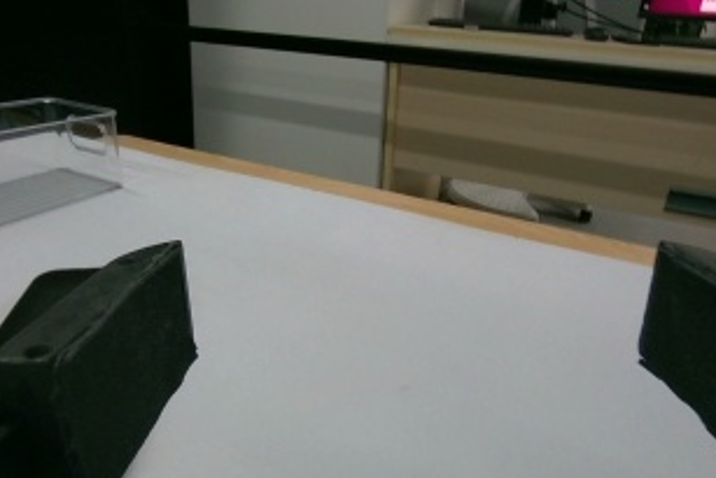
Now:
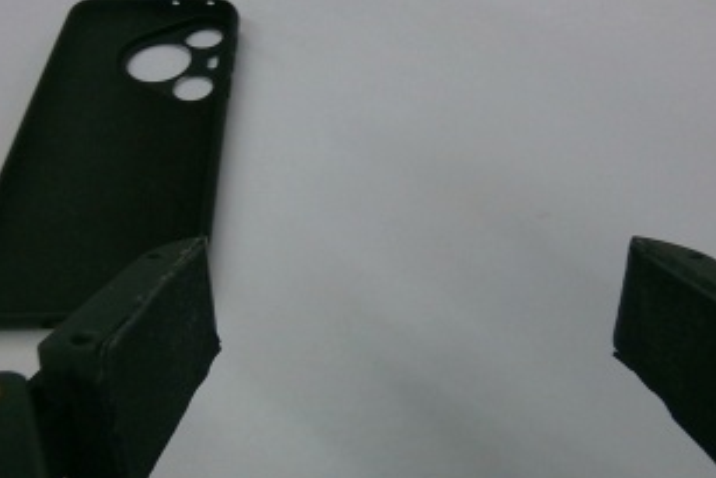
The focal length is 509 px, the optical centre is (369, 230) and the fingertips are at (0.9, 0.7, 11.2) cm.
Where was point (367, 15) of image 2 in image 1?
[269, 269]
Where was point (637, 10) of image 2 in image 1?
[466, 253]
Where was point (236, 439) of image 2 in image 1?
out of view
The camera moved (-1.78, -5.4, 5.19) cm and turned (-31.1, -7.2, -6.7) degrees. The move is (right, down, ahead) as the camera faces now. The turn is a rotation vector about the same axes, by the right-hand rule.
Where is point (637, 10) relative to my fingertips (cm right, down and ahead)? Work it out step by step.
Match in image 1: (466, 253)
Lens distortion: small
Corrected for the turn = (466, 253) rotated by (31.1, 7.2, 6.7) degrees = (568, -32)
Parallax in x = 568 - 637 = -69 px
Pixels from centre = 568 - 369 = 199 px
Depth = (focal length * move right - pixels from centre * move ahead) / parallax = (509 * (-1.78) - 199 * 5.19) / (-69) = (-906.02 - 1032.81) / (-69) = -1938.83 / (-69) = 28.1 cm
Right of the camera: about 15.0 cm
Down from the camera: about -12.3 cm
Offset = (right, down, depth) - fingertips = (15.0, -12.3, 28.1) - (0.9, 0.7, 11.2) = (14.1, -13.0, 16.9) cm
Between the fingers? no
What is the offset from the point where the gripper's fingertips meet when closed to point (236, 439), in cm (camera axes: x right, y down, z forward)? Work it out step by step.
Match in image 1: out of view, so can't triangulate
Estimated depth: about 14.8 cm
Right of the camera = (x - centre x) * depth / focal length = (236 - 369) * 14.8 / 509 = -3.9 cm
Down from the camera = (y - centre y) * depth / focal length = (439 - 230) * 14.8 / 509 = 6.1 cm
Offset = (right, down, depth) - fingertips = (-3.9, 6.1, 14.8) - (0.9, 0.7, 11.2) = (-4.8, 5.4, 3.6) cm
Between the fingers? no
